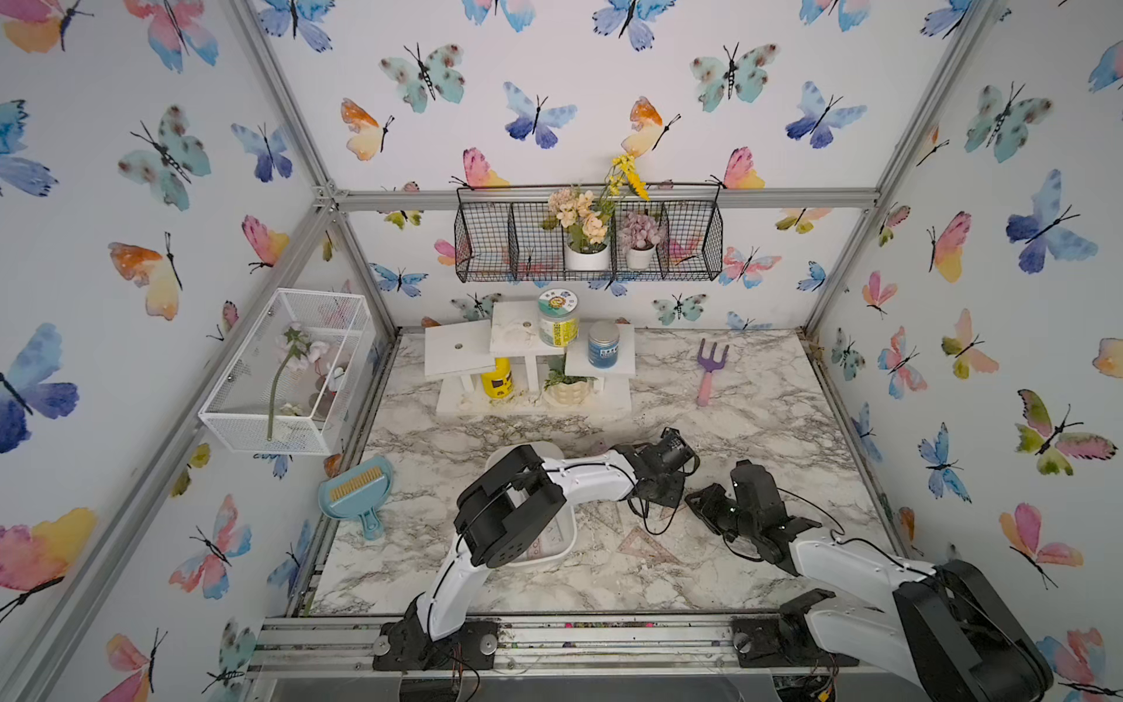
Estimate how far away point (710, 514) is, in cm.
80.1
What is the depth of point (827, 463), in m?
0.98
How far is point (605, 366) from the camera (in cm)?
93.5
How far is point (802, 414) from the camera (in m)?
1.06
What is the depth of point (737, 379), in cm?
113.0
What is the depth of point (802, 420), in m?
1.05
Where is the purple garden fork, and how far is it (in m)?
(710, 364), 1.164 m
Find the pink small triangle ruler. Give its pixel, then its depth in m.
(662, 553), 0.856 m
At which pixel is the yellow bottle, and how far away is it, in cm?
(498, 383), 102.5 cm
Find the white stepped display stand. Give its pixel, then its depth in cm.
(499, 362), 97.9 cm
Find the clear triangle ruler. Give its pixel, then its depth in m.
(609, 512), 0.908 m
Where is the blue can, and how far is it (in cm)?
(603, 336), 89.8 cm
